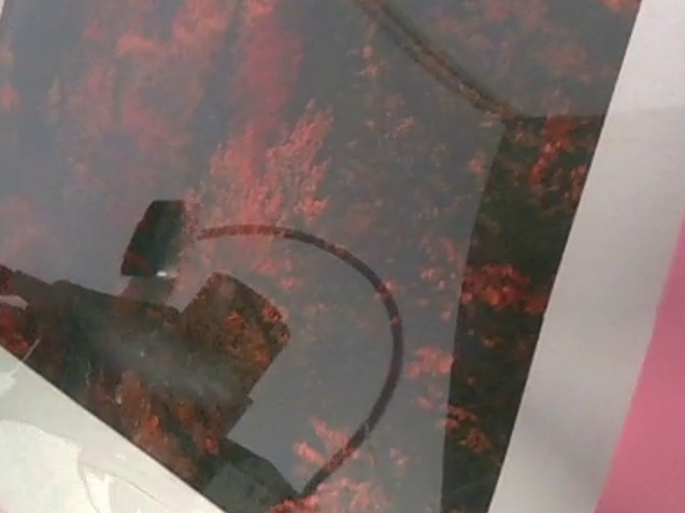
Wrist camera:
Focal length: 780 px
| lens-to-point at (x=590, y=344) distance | 11.5 centimeters |
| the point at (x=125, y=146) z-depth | 22.3 centimeters |
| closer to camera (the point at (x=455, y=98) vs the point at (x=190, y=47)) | the point at (x=455, y=98) |
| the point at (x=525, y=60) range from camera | 13.3 centimeters |
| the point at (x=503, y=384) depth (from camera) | 12.5 centimeters |
